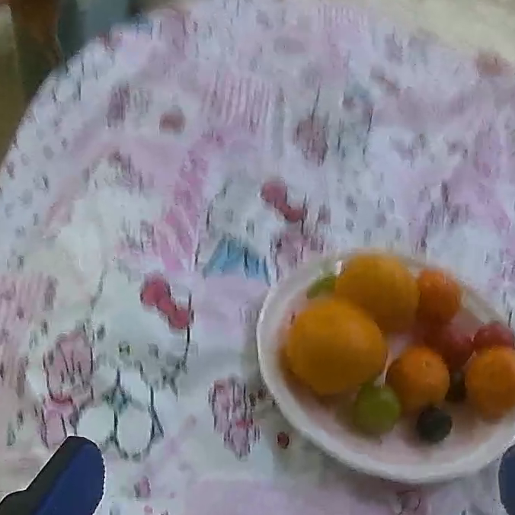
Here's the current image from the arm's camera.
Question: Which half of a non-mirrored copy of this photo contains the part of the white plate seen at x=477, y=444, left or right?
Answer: Right

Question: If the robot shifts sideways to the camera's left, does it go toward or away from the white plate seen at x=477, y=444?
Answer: Away from

